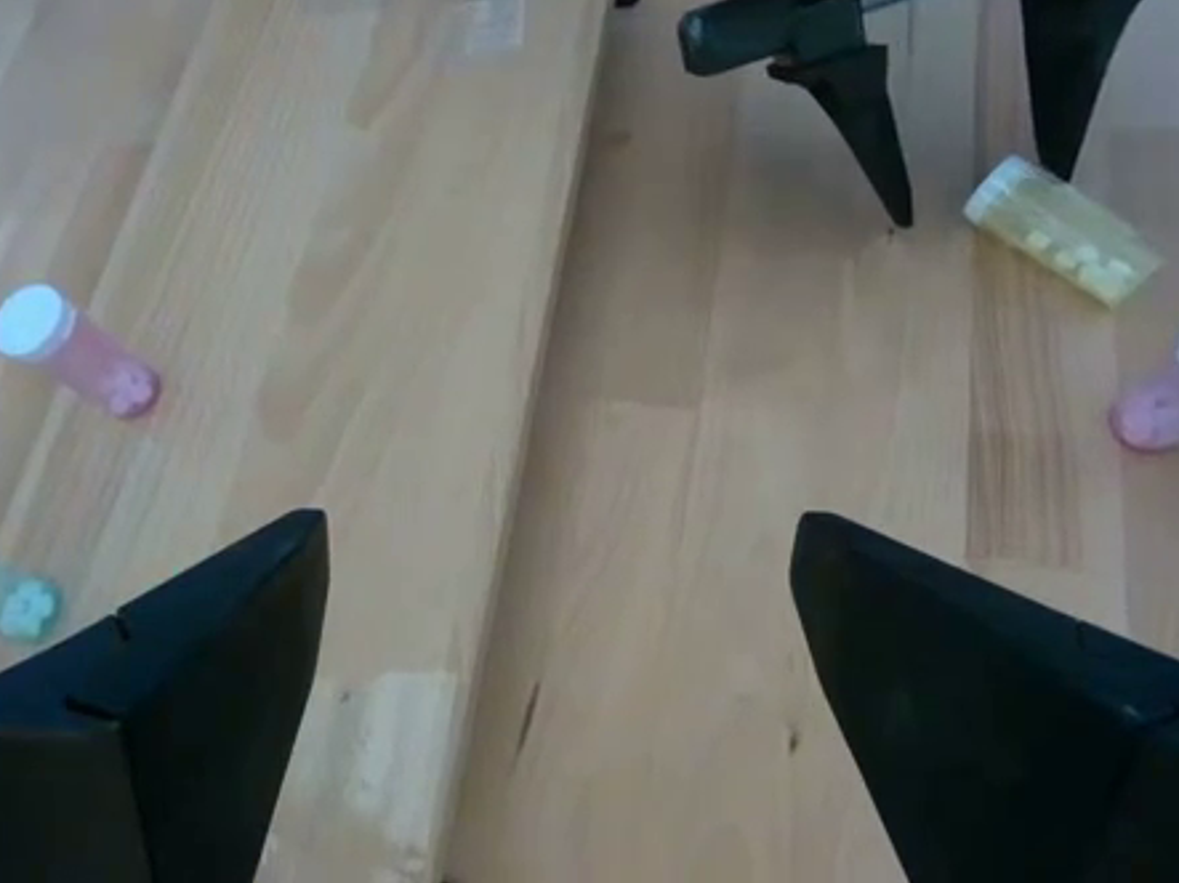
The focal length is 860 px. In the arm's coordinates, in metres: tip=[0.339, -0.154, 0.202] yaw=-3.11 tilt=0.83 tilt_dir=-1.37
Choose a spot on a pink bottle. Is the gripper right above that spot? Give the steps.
Pink bottle: pixel (49, 336)
Going straight down, the gripper lands at: (622, 744)
Gap right in the image ≈ -0.173 m
Gap up in the image ≈ 0.119 m
Image right, in the arm's axes = (cos(yaw), sin(yaw)) = (cos(-3.11), sin(-3.11)) = (-1.000, -0.032)
Image up, in the arm's axes = (-sin(yaw), cos(yaw)) = (0.032, -1.000)
Move = gap right × image right + gap up × image up = -0.173 × (-1.000, -0.032) + 0.119 × (0.032, -1.000) = (0.177, -0.113) m
Target = tip + move = (0.339, -0.154) + (0.177, -0.113) = (0.516, -0.267) m
Distance to move = √(0.177² + (-0.113)²) = 0.210 m
Lined up (within 0.02 m)? 0.210 ≥ 0.02, so no
